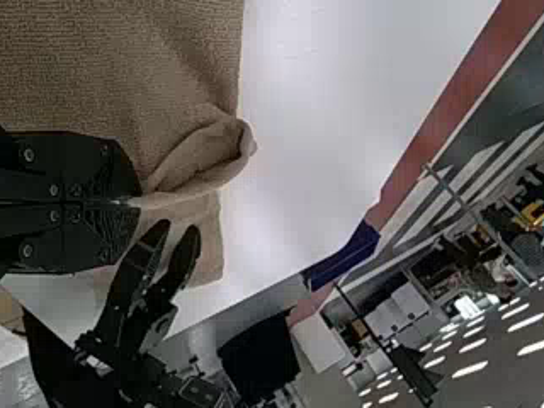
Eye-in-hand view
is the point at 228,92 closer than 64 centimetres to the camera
Yes.
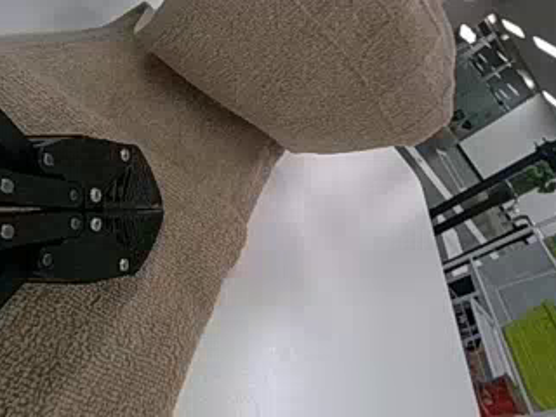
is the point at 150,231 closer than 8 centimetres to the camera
No.
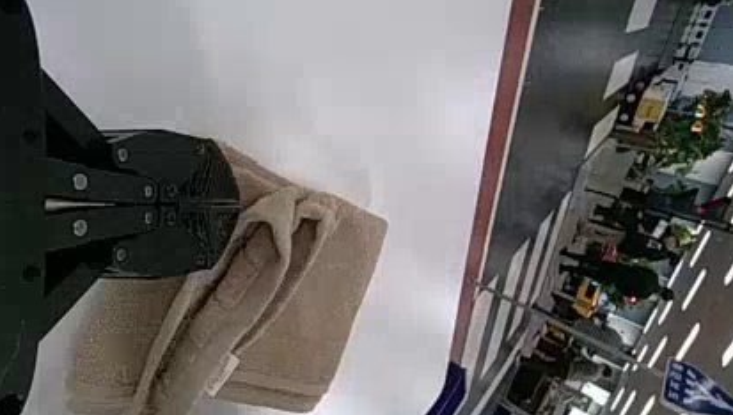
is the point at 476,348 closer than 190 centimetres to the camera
No.
